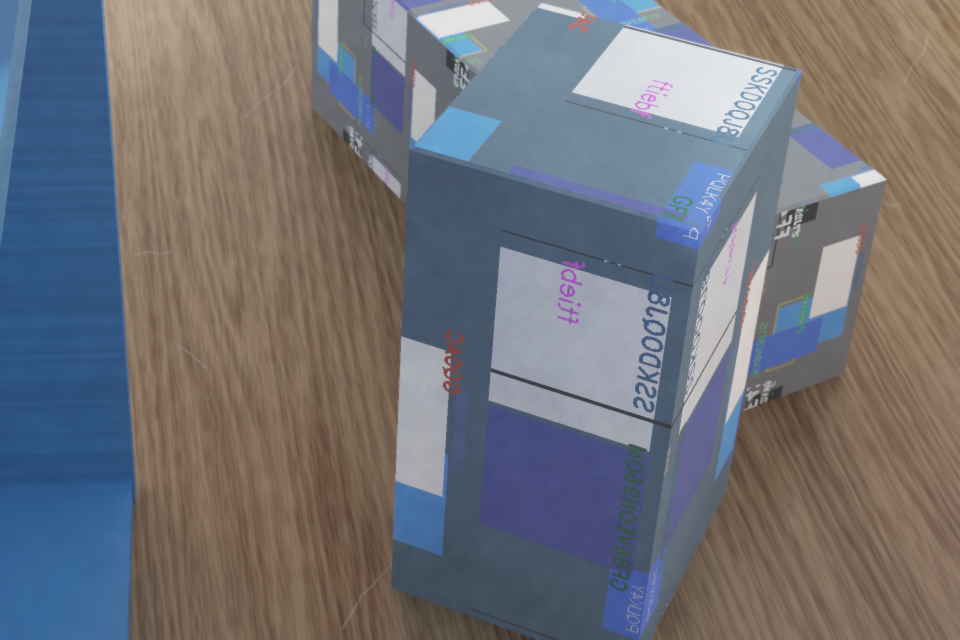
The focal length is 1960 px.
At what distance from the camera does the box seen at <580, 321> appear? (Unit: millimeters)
Around 417 millimetres

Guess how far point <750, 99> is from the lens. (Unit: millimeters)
Around 433 millimetres

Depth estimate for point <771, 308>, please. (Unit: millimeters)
Around 532 millimetres

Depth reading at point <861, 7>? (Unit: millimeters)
Around 749 millimetres

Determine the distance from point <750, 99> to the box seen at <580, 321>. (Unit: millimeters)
Around 64 millimetres

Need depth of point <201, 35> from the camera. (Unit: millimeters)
Around 703 millimetres

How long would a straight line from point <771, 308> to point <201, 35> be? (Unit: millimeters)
Around 266 millimetres

